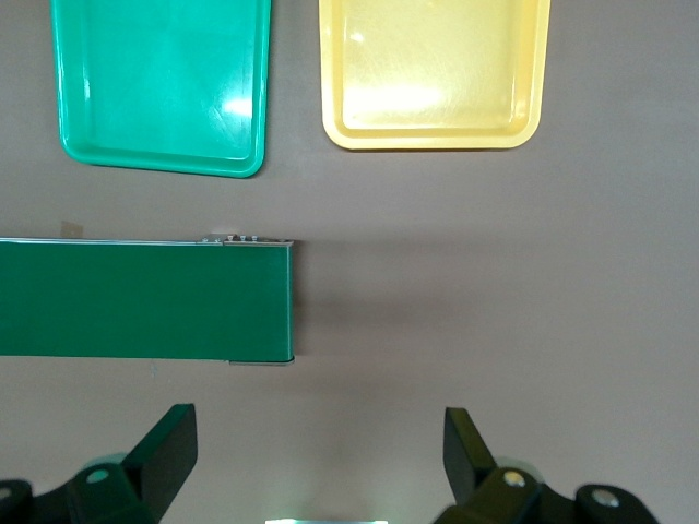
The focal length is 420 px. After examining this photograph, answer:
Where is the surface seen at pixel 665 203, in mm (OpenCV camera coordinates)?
(419, -81, 559)

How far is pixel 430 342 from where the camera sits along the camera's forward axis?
605 mm

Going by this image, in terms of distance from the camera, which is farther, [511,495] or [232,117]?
[232,117]

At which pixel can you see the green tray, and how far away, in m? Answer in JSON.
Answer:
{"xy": [164, 82], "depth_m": 0.526}

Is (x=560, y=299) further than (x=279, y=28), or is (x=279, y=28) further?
(x=560, y=299)

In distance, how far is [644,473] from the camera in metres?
0.66

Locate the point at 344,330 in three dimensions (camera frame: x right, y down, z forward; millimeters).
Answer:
(-11, 94, 602)

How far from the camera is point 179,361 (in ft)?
2.01

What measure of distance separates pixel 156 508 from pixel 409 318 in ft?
1.63

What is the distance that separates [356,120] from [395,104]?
0.05m

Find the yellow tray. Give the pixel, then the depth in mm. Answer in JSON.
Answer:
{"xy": [430, 71], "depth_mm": 522}

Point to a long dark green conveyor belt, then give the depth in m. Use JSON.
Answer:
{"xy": [143, 300], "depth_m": 0.519}

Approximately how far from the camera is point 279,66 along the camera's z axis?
1.711 ft

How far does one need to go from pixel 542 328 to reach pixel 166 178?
1.824ft

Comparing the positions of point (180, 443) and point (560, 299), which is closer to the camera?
point (180, 443)

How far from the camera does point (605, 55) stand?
517 mm

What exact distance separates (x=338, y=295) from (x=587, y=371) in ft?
1.26

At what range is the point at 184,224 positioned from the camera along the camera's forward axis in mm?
567

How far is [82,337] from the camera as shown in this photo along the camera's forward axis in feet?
1.74

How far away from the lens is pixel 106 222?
567 millimetres
